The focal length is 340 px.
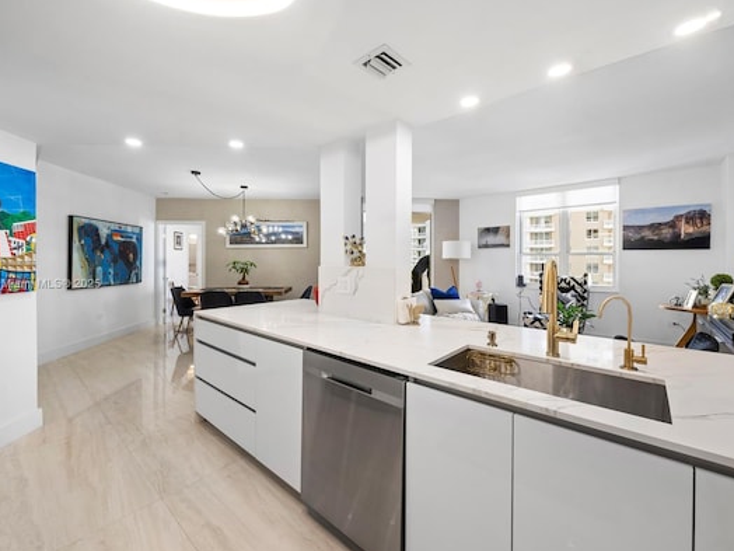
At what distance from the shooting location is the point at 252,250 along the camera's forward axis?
261 inches

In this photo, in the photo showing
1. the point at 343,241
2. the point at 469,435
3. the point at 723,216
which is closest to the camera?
the point at 469,435

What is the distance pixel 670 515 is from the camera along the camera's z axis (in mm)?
735

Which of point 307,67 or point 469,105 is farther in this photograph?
point 469,105

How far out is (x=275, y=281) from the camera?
670cm

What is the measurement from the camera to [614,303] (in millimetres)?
5125

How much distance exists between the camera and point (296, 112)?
2142 millimetres

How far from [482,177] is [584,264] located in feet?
7.50

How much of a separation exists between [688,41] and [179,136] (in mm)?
3260

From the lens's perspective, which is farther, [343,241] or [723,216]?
[723,216]

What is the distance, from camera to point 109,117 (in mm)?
2246

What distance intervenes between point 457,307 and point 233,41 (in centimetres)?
395

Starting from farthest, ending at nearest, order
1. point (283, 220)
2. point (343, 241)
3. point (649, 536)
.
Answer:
point (283, 220)
point (343, 241)
point (649, 536)

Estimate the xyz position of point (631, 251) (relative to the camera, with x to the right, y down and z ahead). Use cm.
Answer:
(384, -34, 494)

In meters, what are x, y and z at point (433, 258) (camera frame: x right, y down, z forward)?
(1.30, -0.32, 6.70)

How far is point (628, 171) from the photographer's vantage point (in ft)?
15.1

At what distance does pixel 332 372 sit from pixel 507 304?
5.39 meters

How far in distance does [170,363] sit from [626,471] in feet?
14.8

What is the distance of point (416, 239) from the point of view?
22.4 feet

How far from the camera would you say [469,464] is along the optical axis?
1.06 m

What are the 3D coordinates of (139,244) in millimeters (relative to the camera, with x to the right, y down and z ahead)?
(-3826, -508, 5777)

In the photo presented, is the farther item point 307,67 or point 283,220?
point 283,220

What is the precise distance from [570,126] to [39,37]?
358cm
